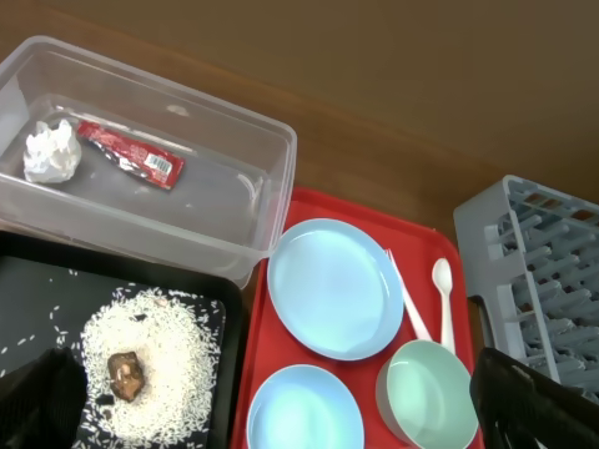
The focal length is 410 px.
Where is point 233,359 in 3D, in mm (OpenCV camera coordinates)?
(-69, 141, 418)

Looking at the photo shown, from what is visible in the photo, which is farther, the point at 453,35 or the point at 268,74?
the point at 268,74

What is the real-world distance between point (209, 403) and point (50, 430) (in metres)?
0.35

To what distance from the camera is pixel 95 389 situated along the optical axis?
0.37 m

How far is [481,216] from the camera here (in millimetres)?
622

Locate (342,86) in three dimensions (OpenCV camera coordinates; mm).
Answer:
(69, -224, 662)

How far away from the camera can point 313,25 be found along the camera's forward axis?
0.58 m

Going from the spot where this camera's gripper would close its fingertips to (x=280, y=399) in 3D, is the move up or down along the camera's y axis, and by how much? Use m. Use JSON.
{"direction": "down", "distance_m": 0.151}

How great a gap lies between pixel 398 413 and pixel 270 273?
0.715 ft

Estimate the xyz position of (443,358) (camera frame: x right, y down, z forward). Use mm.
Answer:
(171, 160, 489)

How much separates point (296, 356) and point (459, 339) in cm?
23.5

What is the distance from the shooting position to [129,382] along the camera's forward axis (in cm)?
36.3

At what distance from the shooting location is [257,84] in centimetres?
66.2

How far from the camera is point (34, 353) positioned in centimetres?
36.5

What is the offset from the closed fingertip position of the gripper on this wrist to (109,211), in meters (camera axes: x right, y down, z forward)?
(-0.165, -0.046, 0.260)

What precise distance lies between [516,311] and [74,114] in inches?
24.15

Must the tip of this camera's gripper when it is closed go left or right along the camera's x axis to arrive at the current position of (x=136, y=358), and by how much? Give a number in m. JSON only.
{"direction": "left", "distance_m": 0.150}

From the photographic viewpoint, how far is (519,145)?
742mm

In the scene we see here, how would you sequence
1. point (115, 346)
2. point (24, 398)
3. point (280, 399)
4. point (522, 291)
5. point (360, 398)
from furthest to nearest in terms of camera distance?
point (522, 291)
point (360, 398)
point (280, 399)
point (115, 346)
point (24, 398)

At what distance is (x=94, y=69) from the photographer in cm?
44.0

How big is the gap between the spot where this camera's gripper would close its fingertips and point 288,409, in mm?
367

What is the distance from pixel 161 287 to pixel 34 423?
37.8cm

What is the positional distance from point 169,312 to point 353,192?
327mm

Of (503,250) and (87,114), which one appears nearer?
(87,114)

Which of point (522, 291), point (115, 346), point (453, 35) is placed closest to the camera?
point (115, 346)

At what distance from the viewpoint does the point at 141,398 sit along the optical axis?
37.8 centimetres

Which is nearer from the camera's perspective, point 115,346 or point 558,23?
point 115,346
